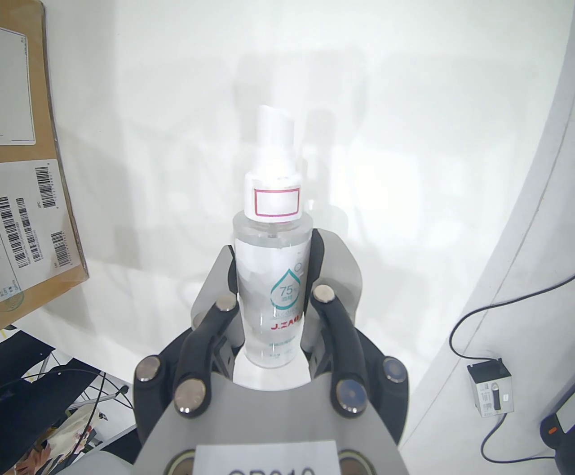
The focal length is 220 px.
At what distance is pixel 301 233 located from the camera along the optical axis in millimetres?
93

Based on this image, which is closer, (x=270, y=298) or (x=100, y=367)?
(x=270, y=298)

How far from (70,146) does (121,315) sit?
16.7 centimetres

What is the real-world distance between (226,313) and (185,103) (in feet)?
0.404

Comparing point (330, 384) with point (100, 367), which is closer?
point (330, 384)

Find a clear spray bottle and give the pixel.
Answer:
(272, 235)

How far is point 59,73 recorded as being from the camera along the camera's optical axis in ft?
0.460

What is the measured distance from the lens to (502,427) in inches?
35.96

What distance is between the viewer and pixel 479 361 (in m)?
0.750

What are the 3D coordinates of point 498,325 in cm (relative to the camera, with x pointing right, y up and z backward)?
(72.4, -32.6, -68.1)

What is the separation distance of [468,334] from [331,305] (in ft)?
3.118

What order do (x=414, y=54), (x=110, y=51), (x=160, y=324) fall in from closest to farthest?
(x=414, y=54), (x=110, y=51), (x=160, y=324)

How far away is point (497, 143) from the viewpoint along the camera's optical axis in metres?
0.099

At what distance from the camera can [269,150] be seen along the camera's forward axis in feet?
0.274

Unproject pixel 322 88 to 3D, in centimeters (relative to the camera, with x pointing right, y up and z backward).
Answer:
(2.0, 7.2, -10.9)

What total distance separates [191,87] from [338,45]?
84mm

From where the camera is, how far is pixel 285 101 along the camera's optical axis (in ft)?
0.379

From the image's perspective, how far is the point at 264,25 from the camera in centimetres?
10.5
